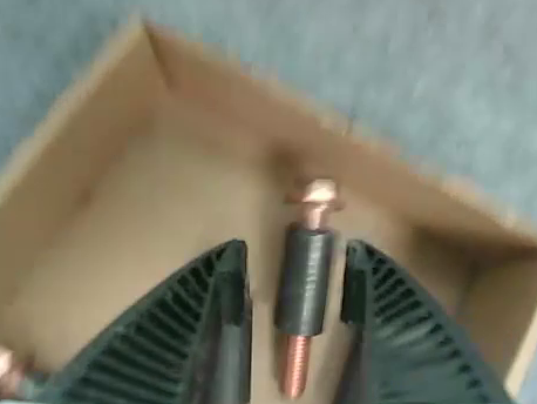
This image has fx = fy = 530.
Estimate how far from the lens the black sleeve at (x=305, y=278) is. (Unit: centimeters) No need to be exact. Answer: 18 cm or so.
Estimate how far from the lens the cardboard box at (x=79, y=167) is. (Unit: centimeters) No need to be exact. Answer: 18 cm or so.
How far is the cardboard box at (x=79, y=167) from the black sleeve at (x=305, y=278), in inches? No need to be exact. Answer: Close to 3 in.
